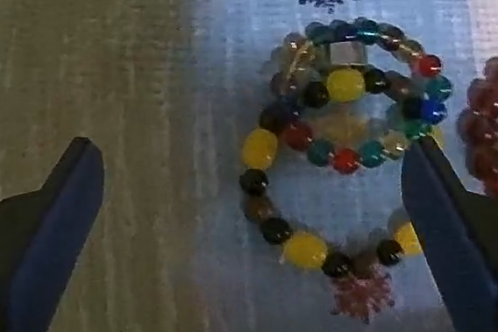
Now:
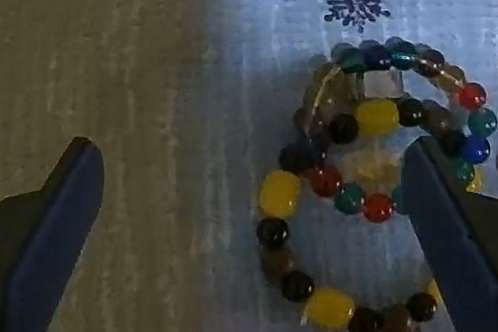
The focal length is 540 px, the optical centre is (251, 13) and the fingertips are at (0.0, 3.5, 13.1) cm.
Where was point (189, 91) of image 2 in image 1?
[182, 63]
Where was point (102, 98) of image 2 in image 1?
[106, 69]
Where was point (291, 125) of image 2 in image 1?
[269, 90]
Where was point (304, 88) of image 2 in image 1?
[280, 58]
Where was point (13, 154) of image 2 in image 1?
[30, 112]
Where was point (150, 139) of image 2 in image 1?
[147, 103]
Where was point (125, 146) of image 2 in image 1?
[126, 108]
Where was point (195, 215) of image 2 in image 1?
[185, 168]
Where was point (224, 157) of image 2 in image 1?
[210, 118]
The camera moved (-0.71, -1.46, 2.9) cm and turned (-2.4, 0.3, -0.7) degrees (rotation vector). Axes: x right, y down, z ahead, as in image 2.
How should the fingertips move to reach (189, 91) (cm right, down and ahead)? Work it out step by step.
Same point in image 1: (182, 63)
Lens distortion: small
With the camera's turn undone = (182, 63) rotated by (2.4, -0.3, 0.7) degrees = (179, 39)
Parallax in y = 39 − 91 = -52 px
Pixels from centre = 39 − 13 = 26 px
Depth = (focal length × move down − pixels from centre × move ahead) / parallax = (540 × (-1.46) − 26 × 2.9) / (-52) = (-788.4 − 75.4) / (-52) = -863.8 / (-52) = 16.6 cm
Right of the camera = (x − centre x) × depth / focal length = (189 − 251) × 16.6 / 540 = -1.9 cm
Down from the camera = (y − centre y) × depth / focal length = (91 − 13) × 16.6 / 540 = 2.4 cm
From the fingertips = (right, down, depth) − fingertips = (-1.9, 2.4, 16.6) − (0.0, 3.5, 13.1) = (-1.9, -1.1, 3.5) cm
Between the fingers? no
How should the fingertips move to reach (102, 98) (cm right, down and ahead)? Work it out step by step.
Same point in image 1: (106, 69)
Lens distortion: small
With the camera's turn undone = (106, 69) rotated by (2.4, -0.3, 0.7) degrees = (103, 45)
Parallax in y = 45 − 98 = -53 px
Pixels from centre = 45 − 13 = 32 px
Depth = (focal length × move down − pixels from centre × move ahead) / parallax = (540 × (-1.46) − 32 × 2.9) / (-53) = (-788.4 − 92.8) / (-53) = -881.2 / (-53) = 16.6 cm
Right of the camera ≈ -4.8 cm
Down from the camera ≈ 2.7 cm
From the fingertips = (right, down, depth) − fingertips = (-4.8, 2.7, 16.6) − (0.0, 3.5, 13.1) = (-4.8, -0.8, 3.5) cm
Between the fingers? no
